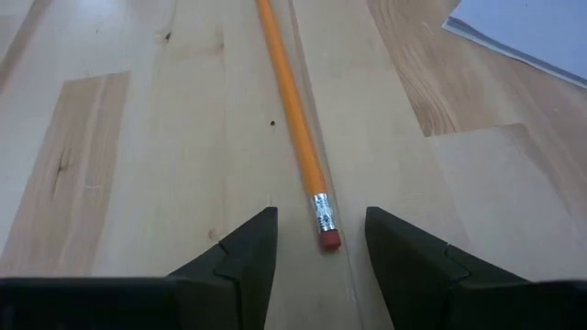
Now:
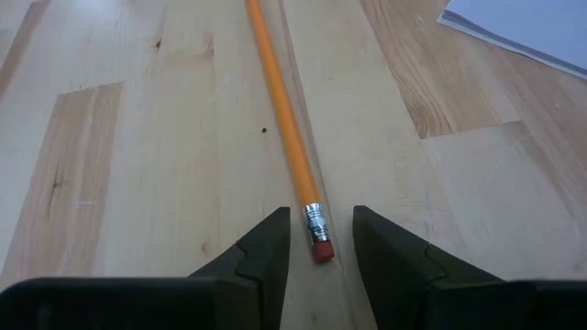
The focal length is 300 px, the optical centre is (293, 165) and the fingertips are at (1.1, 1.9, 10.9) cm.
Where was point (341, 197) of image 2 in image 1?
[349, 193]
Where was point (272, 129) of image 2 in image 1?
[281, 123]
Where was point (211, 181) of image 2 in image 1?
[219, 172]
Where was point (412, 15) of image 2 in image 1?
[417, 20]
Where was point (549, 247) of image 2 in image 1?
[549, 247]
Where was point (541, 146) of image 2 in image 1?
[541, 147]
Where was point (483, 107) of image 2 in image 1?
[485, 109]
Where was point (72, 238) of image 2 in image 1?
[77, 222]
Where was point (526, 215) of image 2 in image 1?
[526, 215]
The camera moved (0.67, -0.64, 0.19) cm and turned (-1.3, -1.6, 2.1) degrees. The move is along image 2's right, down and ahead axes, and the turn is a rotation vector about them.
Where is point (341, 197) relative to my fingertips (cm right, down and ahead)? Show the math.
Match in image 1: (349, 193)
Lens distortion: small
With the camera's turn undone = (349, 193) rotated by (1.3, 1.6, -2.1) degrees = (358, 184)
Parallax in x = 358 - 341 = 17 px
Pixels from centre = 358 - 293 = 65 px
Depth = (focal length × move right - pixels from centre × move ahead) / parallax = (300 × 0.67 - 65 × 0.19) / 17 = (201 - 12.35) / 17 = 188.65 / 17 = 11.1 cm
Right of the camera = (x - centre x) × depth / focal length = (341 - 293) × 11.1 / 300 = 1.8 cm
Down from the camera = (y - centre y) × depth / focal length = (197 - 165) × 11.1 / 300 = 1.2 cm
Offset = (right, down, depth) - fingertips = (1.8, 1.2, 11.1) - (1.1, 1.9, 10.9) = (0.7, -0.7, 0.2) cm
If I closed now, would that point be between the fingertips? yes
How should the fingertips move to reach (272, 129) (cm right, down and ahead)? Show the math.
Match in image 1: (281, 123)
Lens distortion: small
With the camera's turn undone = (281, 123) rotated by (1.3, 1.6, -2.1) degrees = (288, 116)
Parallax in x = 288 - 272 = 16 px
Pixels from centre = 288 - 293 = -5 px
Depth = (focal length × move right - pixels from centre × move ahead) / parallax = (300 × 0.67 - (-5) × 0.19) / 16 = (201 - (-0.95)) / 16 = 201.95 / 16 = 12.6 cm
Right of the camera = (x - centre x) × depth / focal length = (272 - 293) × 12.6 / 300 = -0.9 cm
Down from the camera = (y - centre y) × depth / focal length = (129 - 165) × 12.6 / 300 = -1.5 cm
Offset = (right, down, depth) - fingertips = (-0.9, -1.5, 12.6) - (1.1, 1.9, 10.9) = (-2.0, -3.4, 1.7) cm
If I closed now, would that point be between the fingertips? no
